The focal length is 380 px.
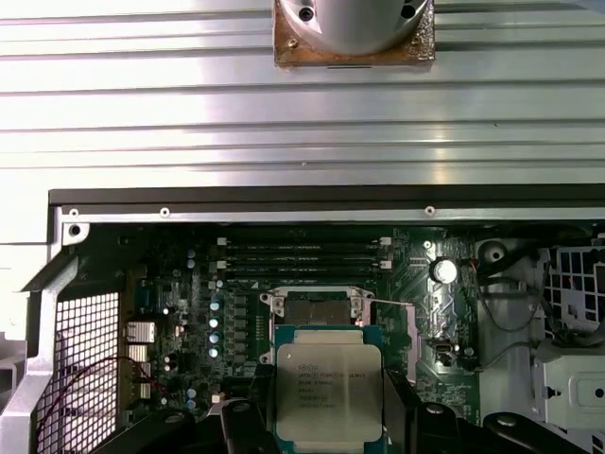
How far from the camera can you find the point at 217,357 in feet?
1.096

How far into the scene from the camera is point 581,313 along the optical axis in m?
0.286

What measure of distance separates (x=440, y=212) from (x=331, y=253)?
6.12 inches

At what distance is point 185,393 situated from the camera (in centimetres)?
32.9

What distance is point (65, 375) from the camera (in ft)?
0.786

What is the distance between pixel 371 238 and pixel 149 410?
24.9 centimetres

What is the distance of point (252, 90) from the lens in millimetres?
373

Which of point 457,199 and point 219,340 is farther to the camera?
point 219,340

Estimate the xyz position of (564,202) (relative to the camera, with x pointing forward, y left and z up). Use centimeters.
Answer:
(18.7, -13.2, 1.5)

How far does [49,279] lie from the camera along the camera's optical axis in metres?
0.211

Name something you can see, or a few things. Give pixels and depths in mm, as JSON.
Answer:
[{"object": "cpu", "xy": [330, 390], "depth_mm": 146}]

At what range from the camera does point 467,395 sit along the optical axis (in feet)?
1.069

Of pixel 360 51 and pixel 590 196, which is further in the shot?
pixel 360 51

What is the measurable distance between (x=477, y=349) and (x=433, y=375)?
45 millimetres

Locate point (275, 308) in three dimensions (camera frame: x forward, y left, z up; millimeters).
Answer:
(331, 24, -68)

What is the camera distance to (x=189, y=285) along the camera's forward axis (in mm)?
340

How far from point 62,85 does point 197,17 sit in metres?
0.155

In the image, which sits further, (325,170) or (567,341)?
(325,170)
